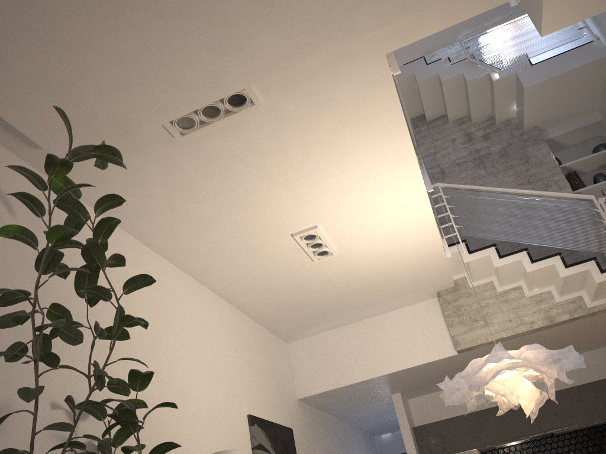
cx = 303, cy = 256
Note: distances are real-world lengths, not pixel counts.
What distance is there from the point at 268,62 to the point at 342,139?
105 centimetres

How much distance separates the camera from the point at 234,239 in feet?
16.1

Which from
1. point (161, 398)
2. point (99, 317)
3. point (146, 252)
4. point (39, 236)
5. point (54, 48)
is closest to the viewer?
point (54, 48)

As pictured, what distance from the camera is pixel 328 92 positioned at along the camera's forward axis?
353 centimetres

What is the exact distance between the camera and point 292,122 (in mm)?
3714

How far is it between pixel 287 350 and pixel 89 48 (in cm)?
542

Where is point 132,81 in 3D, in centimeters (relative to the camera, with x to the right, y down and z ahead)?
(-98, -101, 302)

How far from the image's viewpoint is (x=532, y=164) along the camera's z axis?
23.6ft

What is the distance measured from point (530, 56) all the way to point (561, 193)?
2037mm

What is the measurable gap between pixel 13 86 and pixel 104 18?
0.70 meters

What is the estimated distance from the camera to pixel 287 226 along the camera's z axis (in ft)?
16.0

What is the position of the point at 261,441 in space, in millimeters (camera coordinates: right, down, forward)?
(-440, 1993, 5605)

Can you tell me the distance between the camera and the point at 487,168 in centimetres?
741

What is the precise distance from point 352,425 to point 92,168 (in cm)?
732

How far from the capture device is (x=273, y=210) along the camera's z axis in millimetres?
4620

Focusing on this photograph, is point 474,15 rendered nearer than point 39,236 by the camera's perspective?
Yes

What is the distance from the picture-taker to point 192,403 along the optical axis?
459 cm

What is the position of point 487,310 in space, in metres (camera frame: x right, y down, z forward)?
(2.32, 0.68, 6.60)

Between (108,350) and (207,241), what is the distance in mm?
1463

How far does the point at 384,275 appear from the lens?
6.21 m

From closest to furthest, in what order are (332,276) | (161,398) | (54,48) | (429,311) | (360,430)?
1. (54,48)
2. (161,398)
3. (332,276)
4. (429,311)
5. (360,430)

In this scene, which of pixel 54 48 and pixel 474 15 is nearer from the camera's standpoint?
pixel 54 48

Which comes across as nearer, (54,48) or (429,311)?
(54,48)
